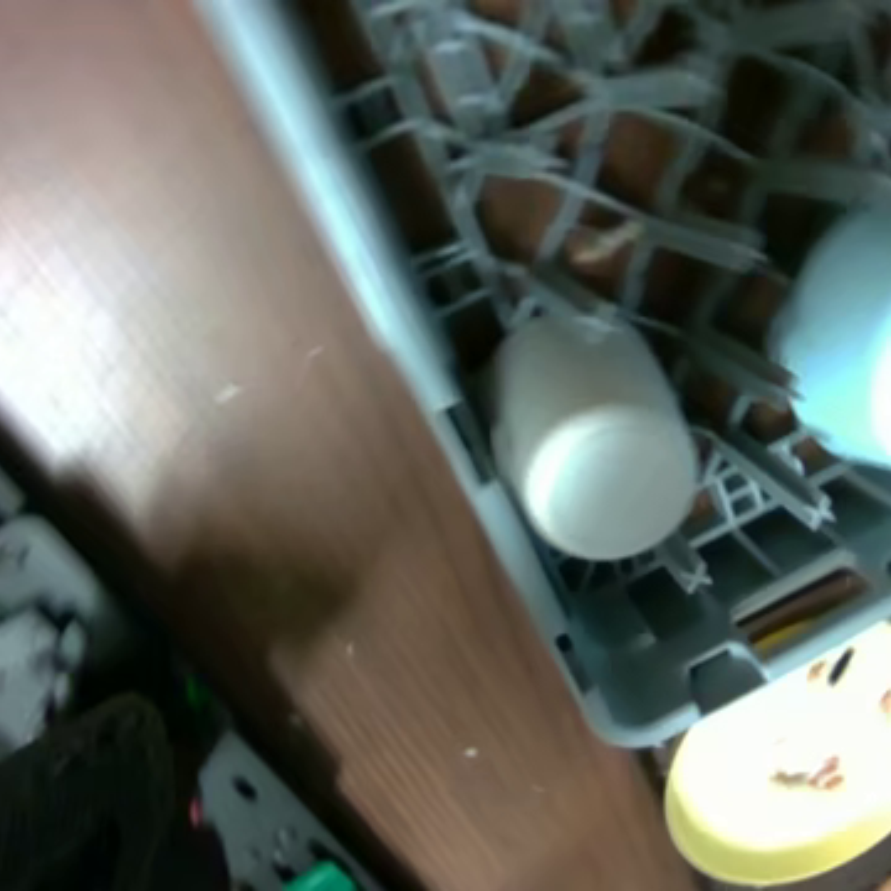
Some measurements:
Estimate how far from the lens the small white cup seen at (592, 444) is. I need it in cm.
It's 25.6cm away.
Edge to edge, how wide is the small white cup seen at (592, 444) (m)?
About 0.062m.
